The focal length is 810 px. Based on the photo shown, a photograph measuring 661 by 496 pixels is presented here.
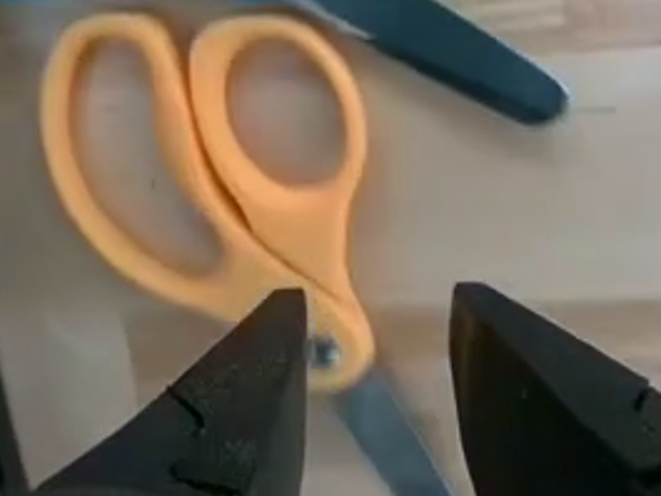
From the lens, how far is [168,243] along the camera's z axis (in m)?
0.147

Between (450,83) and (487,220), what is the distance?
25 millimetres

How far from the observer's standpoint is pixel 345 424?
0.504 feet

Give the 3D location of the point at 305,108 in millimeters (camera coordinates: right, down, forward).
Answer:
(-4, -23, 134)

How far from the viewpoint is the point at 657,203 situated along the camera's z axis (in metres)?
0.132

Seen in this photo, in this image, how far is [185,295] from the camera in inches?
5.68

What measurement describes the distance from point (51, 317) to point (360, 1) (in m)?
0.087

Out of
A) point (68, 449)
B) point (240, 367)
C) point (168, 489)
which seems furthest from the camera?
point (68, 449)

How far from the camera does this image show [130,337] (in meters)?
0.157

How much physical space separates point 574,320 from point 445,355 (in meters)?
0.024

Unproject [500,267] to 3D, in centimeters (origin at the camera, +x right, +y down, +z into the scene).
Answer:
(2.9, 0.3, 14.1)

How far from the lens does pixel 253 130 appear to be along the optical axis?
0.136 metres

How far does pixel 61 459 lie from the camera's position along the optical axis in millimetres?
173

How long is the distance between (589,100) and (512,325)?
5.3cm

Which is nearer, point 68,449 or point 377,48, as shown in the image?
point 377,48

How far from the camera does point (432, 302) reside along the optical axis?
14.6 cm

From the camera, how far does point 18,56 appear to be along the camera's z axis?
137 millimetres

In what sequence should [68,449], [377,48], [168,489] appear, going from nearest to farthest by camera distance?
[168,489] → [377,48] → [68,449]

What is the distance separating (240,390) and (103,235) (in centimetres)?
7.6

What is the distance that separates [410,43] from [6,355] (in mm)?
102

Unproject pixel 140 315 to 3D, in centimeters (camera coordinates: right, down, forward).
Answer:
(-3.6, 1.3, 15.5)

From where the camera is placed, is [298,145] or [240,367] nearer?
[240,367]

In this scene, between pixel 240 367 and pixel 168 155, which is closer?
pixel 240 367
